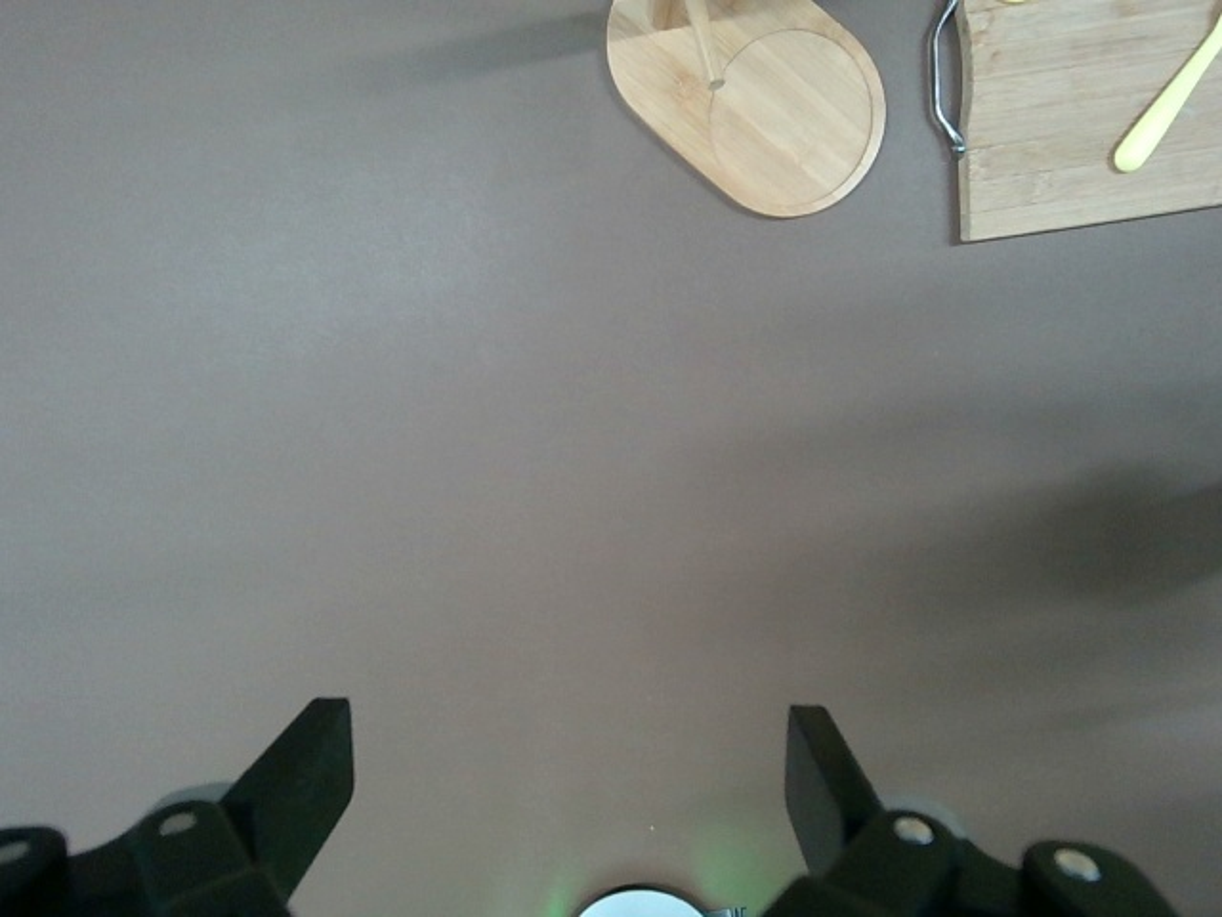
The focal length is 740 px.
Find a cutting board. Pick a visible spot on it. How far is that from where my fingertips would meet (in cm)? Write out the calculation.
Where the fingertips would meet: pixel (570, 746), depth ≈ 16.4 cm
Cutting board: pixel (787, 134), depth ≈ 53.7 cm
Forward = object depth − fingertip depth = 53.7 − 16.4 = 37.3 cm
Right of the fingertips ≈ 13.5 cm
Down from the fingertips ≈ -30.4 cm
Straight-line distance = √(forward² + right² + down²) = √(37.3² + 13.5² + (-30.4)²) = 50.0 cm
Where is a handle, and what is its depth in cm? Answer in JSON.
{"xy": [957, 142], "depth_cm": 53.6}
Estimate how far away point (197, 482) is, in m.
0.61
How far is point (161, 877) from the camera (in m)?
0.10
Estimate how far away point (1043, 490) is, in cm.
61.3
